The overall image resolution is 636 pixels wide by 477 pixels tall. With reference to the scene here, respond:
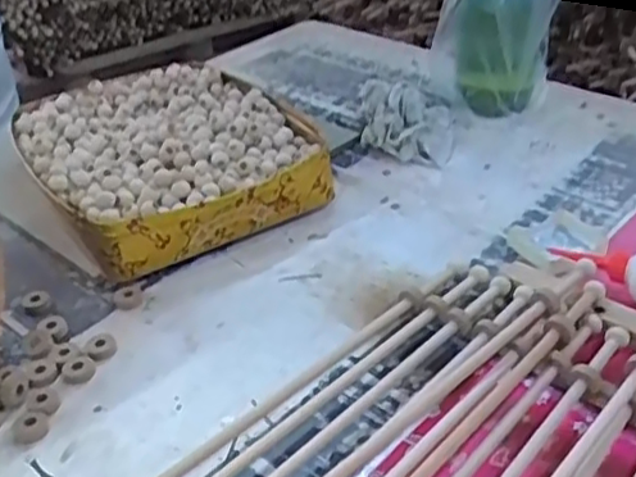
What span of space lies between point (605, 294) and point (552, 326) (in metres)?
0.078

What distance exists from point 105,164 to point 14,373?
26.1cm

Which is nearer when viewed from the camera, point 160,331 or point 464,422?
point 464,422

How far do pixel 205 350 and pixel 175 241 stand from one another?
5.10 inches

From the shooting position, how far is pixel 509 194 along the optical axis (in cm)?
85.5

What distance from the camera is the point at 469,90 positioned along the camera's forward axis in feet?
3.350

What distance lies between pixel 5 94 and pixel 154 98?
153.8 centimetres

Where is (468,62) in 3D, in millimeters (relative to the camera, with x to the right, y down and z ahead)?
(208, -243, 1033)

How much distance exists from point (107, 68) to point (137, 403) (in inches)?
92.95

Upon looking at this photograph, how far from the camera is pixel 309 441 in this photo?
22.15 inches

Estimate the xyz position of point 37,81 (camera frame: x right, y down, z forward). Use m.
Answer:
(-0.944, -0.530, 2.609)

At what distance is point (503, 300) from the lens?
2.239ft

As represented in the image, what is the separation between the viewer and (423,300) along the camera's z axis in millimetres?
671

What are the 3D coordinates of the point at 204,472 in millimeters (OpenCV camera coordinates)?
(-83, 171, 559)

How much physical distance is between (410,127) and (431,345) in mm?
372

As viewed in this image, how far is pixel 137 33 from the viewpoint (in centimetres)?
276.0

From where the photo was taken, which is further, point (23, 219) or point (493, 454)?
point (23, 219)

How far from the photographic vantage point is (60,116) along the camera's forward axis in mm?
930

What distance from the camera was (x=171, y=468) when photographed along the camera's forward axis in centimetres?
55.6

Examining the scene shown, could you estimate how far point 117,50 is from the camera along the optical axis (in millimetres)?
2760

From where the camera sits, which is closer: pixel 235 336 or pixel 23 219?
pixel 235 336

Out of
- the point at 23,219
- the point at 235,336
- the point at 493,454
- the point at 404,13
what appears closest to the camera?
the point at 493,454

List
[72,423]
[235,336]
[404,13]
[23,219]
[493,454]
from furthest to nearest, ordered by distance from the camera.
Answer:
[404,13]
[23,219]
[235,336]
[72,423]
[493,454]
